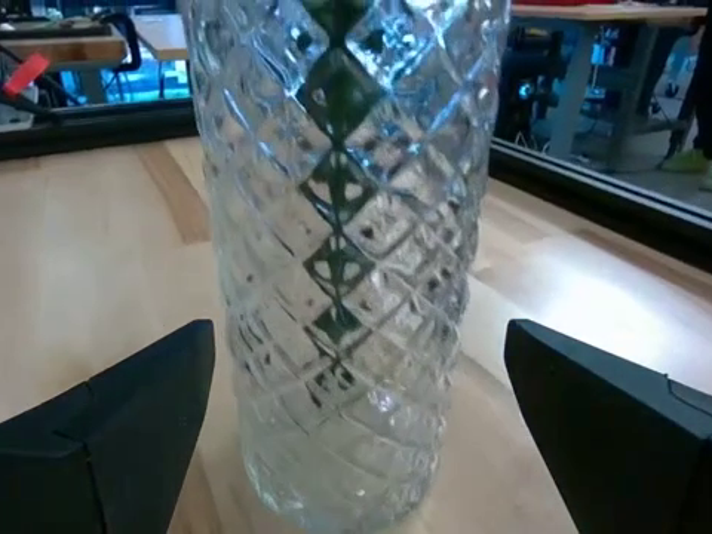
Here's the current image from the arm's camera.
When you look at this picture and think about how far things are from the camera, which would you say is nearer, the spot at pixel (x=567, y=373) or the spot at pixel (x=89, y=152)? The spot at pixel (x=567, y=373).
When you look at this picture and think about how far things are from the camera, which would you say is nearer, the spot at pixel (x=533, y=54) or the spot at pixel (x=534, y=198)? The spot at pixel (x=534, y=198).
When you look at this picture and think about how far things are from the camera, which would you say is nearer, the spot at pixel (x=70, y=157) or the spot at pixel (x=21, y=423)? The spot at pixel (x=21, y=423).
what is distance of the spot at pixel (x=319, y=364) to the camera Around 92 millimeters.
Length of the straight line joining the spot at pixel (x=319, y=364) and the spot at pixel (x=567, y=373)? Around 45 millimeters.
